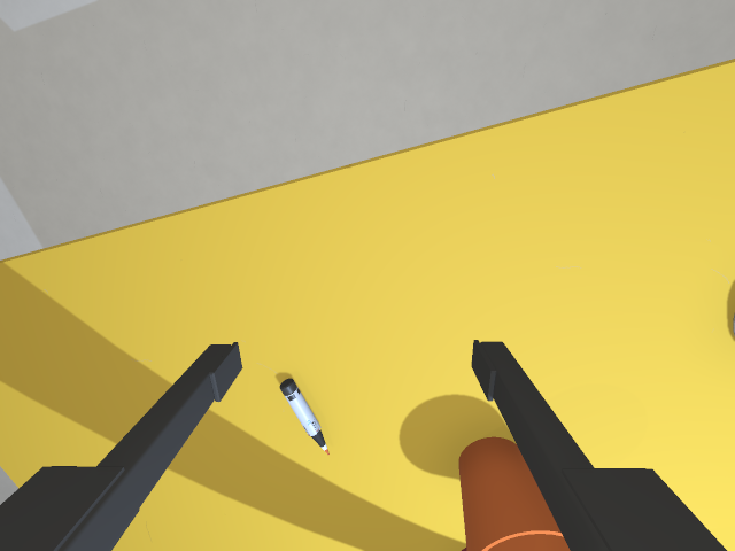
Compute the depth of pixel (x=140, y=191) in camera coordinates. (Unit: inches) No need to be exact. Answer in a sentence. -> Seen from the camera, pixel (x=140, y=191) lies at a depth of 41 inches.
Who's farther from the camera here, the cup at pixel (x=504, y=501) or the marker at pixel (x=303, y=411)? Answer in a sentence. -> Checking the cup at pixel (x=504, y=501) against the marker at pixel (x=303, y=411), the farther from the camera turns out to be the marker.
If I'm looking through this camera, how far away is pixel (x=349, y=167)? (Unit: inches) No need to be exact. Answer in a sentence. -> From the viewpoint of this photo, pixel (x=349, y=167) is 9 inches away.
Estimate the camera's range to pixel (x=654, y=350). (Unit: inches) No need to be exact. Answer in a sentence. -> Relative to the camera, pixel (x=654, y=350) sits at a depth of 10 inches.
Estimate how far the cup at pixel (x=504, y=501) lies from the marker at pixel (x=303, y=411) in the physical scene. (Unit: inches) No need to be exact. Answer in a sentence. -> distance from the marker at pixel (x=303, y=411) to the cup at pixel (x=504, y=501) is roughly 7 inches
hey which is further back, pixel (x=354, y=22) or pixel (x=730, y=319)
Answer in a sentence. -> Of pixel (x=354, y=22) and pixel (x=730, y=319), the more remote from the camera is pixel (x=354, y=22).
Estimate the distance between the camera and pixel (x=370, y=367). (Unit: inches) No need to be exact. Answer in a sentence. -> By my estimate, pixel (x=370, y=367) is 11 inches from the camera.
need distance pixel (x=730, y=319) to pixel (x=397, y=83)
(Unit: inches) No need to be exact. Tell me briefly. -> The distance separating pixel (x=730, y=319) and pixel (x=397, y=83) is roughly 36 inches.
